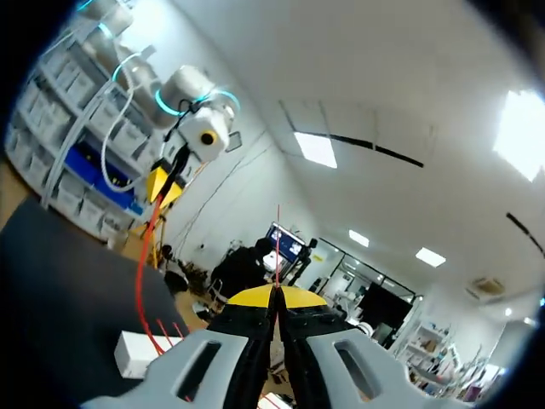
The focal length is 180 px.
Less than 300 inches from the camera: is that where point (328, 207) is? Yes
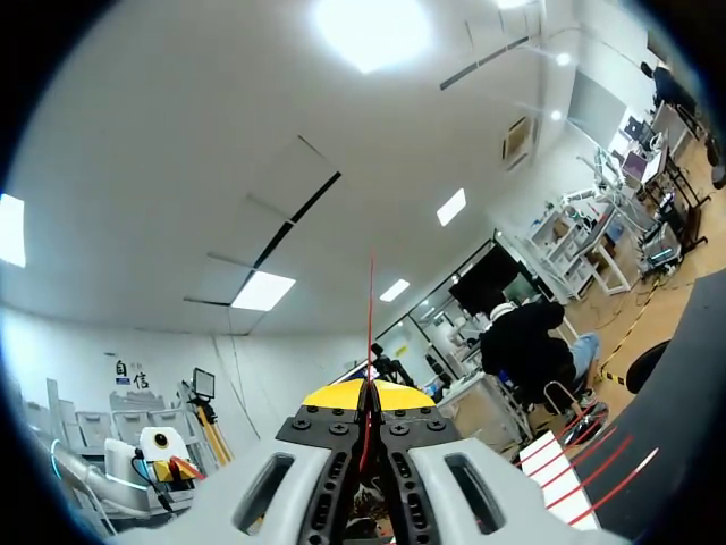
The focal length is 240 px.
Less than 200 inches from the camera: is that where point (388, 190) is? Yes
